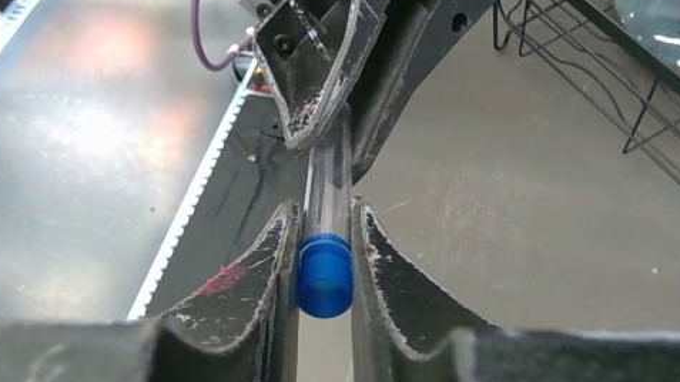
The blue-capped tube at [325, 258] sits 12.8 cm from the camera.
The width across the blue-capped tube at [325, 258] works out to 1.2 cm.
